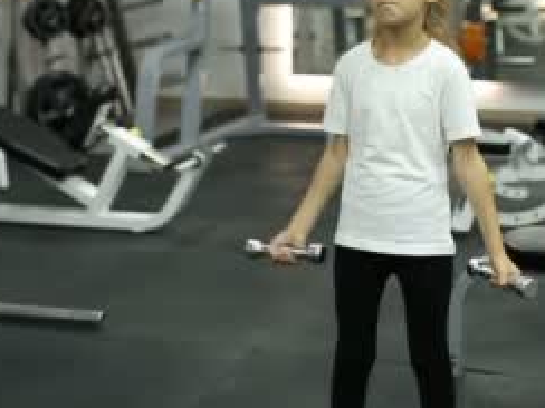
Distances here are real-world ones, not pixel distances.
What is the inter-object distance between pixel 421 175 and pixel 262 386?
104cm

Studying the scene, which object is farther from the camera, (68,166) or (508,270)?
(68,166)

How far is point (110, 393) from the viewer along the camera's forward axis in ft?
9.28

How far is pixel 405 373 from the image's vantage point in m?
2.90

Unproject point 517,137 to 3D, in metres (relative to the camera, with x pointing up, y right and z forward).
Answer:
(0.22, 0.79, 4.02)

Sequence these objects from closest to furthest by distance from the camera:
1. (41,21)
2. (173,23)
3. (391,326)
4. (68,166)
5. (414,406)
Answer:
(414,406), (391,326), (68,166), (41,21), (173,23)

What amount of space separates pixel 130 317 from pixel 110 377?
0.46 metres

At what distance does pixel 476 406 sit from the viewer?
2.69 meters

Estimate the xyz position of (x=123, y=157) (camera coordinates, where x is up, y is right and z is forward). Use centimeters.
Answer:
(16, -51, 429)

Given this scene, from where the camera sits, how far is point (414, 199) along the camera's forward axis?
1.95m

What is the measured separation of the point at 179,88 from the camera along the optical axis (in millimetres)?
6922

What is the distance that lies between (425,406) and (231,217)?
2473mm

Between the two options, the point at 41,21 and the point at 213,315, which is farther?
the point at 41,21

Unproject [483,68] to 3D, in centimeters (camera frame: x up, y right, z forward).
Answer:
(75, 116, 682)

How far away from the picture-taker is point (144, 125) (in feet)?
17.2

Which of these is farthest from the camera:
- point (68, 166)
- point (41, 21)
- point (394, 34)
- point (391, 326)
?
point (41, 21)

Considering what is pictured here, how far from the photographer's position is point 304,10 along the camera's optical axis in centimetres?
685

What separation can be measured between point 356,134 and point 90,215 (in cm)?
245

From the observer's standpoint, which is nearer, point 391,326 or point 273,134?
point 391,326

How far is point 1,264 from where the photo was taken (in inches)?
155

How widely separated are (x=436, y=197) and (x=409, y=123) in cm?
13

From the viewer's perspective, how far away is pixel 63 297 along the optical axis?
3576 millimetres

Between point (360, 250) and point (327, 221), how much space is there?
2430mm
